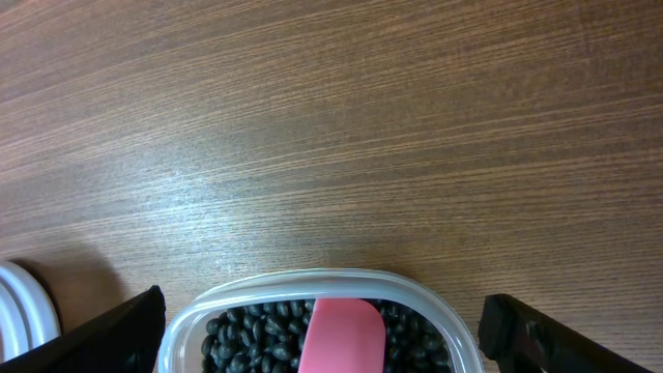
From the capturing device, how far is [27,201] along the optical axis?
0.321 m

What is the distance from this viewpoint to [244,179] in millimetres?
251

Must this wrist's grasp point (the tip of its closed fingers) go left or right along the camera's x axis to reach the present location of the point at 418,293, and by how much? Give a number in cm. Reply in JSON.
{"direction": "right", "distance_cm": 3.9}

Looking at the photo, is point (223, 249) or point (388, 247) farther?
point (223, 249)

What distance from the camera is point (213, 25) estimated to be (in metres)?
0.265

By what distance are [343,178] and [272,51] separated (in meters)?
0.110

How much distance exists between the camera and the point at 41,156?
318 mm

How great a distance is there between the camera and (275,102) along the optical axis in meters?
0.247

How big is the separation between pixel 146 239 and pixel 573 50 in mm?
327

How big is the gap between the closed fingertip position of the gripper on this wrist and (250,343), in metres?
0.106

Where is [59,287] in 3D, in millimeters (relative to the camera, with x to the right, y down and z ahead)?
(-245, 93, 304)

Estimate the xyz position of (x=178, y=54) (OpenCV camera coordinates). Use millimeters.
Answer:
(-123, -108, 275)

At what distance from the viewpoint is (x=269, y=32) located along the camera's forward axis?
0.821 ft

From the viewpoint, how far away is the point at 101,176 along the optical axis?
0.966 feet

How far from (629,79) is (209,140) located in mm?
270

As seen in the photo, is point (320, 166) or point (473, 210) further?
point (320, 166)

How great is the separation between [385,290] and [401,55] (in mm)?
152

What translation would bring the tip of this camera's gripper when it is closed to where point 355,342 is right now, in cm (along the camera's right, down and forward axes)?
(1.2, 3.4, 5.2)

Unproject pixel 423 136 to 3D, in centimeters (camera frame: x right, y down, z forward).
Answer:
(6.1, -3.2, 21.4)

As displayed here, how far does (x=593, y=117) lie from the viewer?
18.7cm

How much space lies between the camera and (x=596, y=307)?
7.19 inches

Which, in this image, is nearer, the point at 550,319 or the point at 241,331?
the point at 550,319

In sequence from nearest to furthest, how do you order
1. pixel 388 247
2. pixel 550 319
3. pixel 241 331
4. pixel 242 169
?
pixel 550 319 → pixel 241 331 → pixel 388 247 → pixel 242 169

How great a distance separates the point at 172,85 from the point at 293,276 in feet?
0.665

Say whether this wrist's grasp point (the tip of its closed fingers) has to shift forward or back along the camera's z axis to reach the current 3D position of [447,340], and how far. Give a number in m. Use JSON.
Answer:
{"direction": "forward", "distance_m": 0.046}

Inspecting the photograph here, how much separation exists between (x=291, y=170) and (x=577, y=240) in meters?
0.179

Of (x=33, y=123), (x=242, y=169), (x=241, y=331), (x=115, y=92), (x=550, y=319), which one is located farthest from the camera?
(x=33, y=123)
